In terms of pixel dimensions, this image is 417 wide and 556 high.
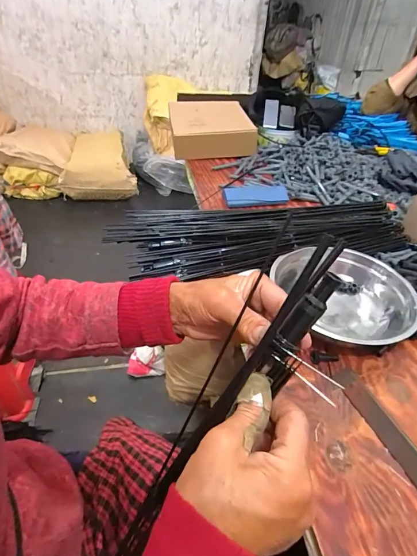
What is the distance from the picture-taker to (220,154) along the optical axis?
1.06 m

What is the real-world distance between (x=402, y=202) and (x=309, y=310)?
804 millimetres

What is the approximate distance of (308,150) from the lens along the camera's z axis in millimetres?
993

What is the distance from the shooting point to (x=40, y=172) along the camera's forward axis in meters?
2.18

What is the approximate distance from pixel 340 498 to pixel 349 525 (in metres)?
0.02

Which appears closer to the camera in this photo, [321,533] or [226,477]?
[226,477]

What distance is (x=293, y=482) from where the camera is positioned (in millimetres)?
199

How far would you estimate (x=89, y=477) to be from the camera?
483 mm

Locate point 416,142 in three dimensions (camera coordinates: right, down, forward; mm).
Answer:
(755, -497, 1186)

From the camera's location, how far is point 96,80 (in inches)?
91.50

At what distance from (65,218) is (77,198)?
176 millimetres

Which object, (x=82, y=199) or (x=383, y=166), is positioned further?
(x=82, y=199)

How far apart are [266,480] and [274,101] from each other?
3.873ft

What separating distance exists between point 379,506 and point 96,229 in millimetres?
2264

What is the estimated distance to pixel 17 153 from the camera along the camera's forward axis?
82.40 inches

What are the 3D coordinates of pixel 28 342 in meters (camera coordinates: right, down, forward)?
(-0.190, 0.067, 0.349)

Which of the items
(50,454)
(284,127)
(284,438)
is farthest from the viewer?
(284,127)

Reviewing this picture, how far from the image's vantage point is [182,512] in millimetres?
192

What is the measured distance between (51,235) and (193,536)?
2.47 m

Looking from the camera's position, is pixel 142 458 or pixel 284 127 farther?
pixel 284 127

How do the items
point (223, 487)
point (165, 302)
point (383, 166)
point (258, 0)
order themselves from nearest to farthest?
point (223, 487) → point (165, 302) → point (383, 166) → point (258, 0)

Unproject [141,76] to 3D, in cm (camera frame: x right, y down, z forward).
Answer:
(-50.9, -151.8, 239.7)

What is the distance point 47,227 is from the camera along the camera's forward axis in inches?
91.60
